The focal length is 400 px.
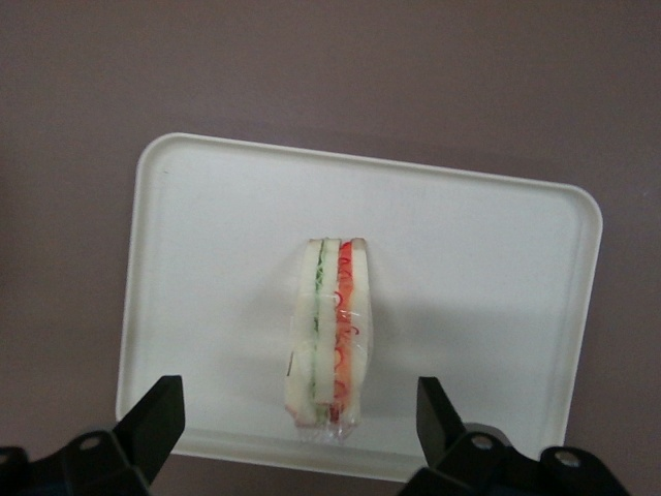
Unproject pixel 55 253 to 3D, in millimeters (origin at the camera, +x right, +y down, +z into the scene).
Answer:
(-231, 0, 330)

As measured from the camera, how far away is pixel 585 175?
0.322m

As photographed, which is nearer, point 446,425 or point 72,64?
point 446,425

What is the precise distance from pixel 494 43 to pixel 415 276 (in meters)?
0.195

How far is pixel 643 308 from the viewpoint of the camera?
0.329 metres

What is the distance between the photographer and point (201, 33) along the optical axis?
31.8 cm

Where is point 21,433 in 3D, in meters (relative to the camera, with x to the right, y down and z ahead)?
(-0.265, 0.153, 0.340)

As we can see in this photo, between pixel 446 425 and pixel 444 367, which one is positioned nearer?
pixel 446 425

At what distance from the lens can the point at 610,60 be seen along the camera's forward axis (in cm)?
31.6

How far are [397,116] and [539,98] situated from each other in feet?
0.377

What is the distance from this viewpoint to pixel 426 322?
0.328 meters

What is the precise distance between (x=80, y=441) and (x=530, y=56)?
0.370m

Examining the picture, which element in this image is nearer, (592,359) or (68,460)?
(68,460)

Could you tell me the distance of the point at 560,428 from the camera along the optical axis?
33.2 centimetres

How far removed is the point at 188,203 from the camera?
32.4 cm

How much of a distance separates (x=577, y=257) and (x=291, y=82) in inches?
10.69

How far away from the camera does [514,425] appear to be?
1.091 feet

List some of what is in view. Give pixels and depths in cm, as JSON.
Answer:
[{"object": "tray", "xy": [207, 228], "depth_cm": 32.6}, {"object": "sandwich", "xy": [332, 336], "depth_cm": 24.6}]
